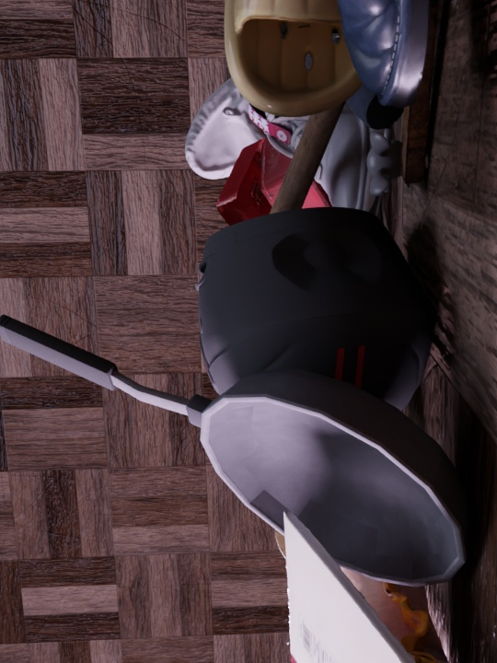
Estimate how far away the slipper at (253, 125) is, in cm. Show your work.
Opposite edges: (193, 117), (350, 163)
Actual size parallel to the image plane ≈ 18.8 cm
Apparent size = √((350 - 193)² + (163 - 117)²) = 164 px
Focal length ≈ 840 px
Depth = focal length · actual size / apparent size = 840 · 18.8 / 164 = 96.3 cm
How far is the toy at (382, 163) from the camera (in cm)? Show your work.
Opposite edges: (383, 130), (383, 193)
Actual size parallel to the image plane ≈ 4.9 cm
Apparent size = 193 - 130 = 63 px
Depth = focal length · actual size / apparent size = 840 · 4.9 / 63 = 65.3 cm
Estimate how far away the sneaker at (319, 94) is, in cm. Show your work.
Opposite edges: (250, 23), (302, 205)
Actual size parallel to the image plane ≈ 18.3 cm
Apparent size = √((302 - 250)² + (205 - 23)²) = 189 px
Depth = focal length · actual size / apparent size = 840 · 18.3 / 189 = 81.3 cm
